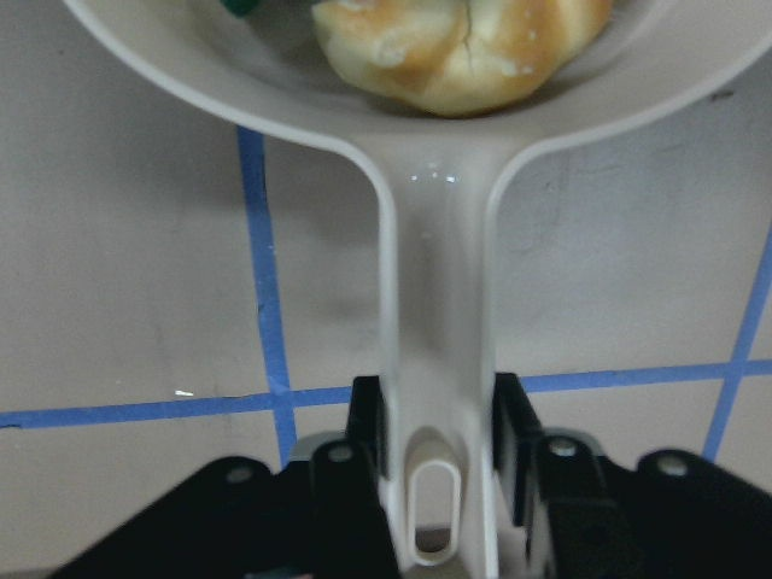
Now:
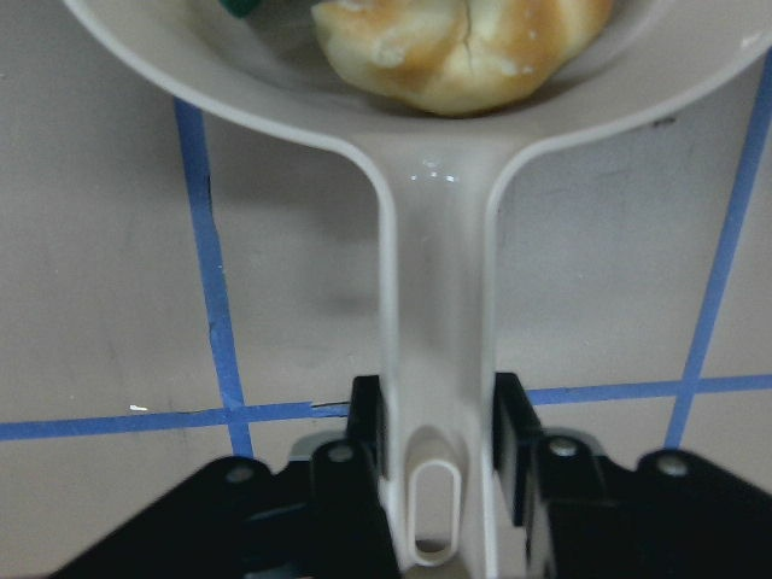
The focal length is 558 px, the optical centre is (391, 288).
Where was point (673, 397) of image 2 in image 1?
[721, 379]
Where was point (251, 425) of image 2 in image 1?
[297, 410]
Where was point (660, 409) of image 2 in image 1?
[707, 391]
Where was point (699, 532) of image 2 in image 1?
on the gripper
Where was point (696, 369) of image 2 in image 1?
[745, 351]
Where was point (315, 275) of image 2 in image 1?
[365, 256]
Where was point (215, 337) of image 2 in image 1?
[262, 320]
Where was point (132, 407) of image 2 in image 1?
[177, 392]
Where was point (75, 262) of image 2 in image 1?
[122, 243]
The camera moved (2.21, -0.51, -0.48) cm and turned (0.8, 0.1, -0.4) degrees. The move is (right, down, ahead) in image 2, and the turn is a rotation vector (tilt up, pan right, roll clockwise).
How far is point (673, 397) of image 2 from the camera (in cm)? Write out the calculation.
In image 1: (721, 379)
Lens distortion: small
Corrected for the turn = (721, 379) rotated by (-0.8, -0.1, 0.4) degrees = (720, 389)
Shift in x = 720 − 673 = 47 px
Pixels from centre = 720 − 391 = 329 px
Depth = (focal length × move right − pixels from centre × move ahead) / shift = (558 × 2.21 − 329 × (-0.48)) / 47 = (1233.18 − (-157.92)) / 47 = 1391.1 / 47 = 29.6 cm
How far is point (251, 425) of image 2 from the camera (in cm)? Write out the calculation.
In image 1: (297, 410)
Lens distortion: small
Corrected for the turn = (297, 410) rotated by (-0.8, -0.1, 0.4) degrees = (295, 418)
Shift in x = 295 − 251 = 44 px
Pixels from centre = 295 − 391 = -96 px
Depth = (focal length × move right − pixels from centre × move ahead) / shift = (558 × 2.21 − (-96) × (-0.48)) / 44 = (1233.18 − 46.08) / 44 = 1187.1 / 44 = 27.0 cm
